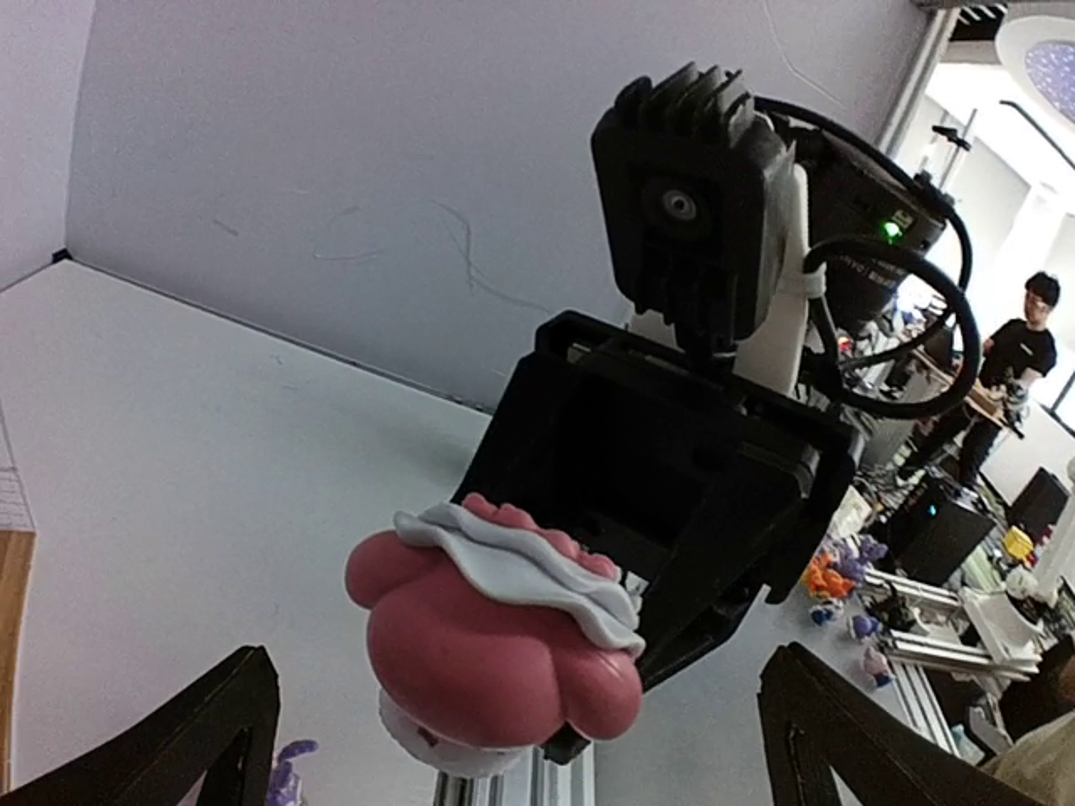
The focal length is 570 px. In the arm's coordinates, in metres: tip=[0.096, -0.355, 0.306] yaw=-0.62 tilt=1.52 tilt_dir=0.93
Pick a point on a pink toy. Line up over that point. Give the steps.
Pink toy: pixel (501, 638)
Where the gripper would land: (520, 689)
Offset right in the image ≈ -0.010 m
Offset up in the image ≈ -0.003 m
Image right, in the arm's axes = (cos(yaw), sin(yaw)) = (cos(-0.62), sin(-0.62)) = (0.814, -0.581)
Image up, in the arm's axes = (-sin(yaw), cos(yaw)) = (0.581, 0.814)
Move = offset right · image right + offset up · image up = -0.010 · (0.814, -0.581) + (-0.003) · (0.581, 0.814) = (-0.010, 0.003) m
Goal = tip + move = (0.096, -0.355) + (-0.010, 0.003) = (0.086, -0.352) m
Length of the move = √((-0.010)² + 0.003²) = 0.010 m
Lined up already (within 0.02 m)? 0.010 < 0.02, so yes
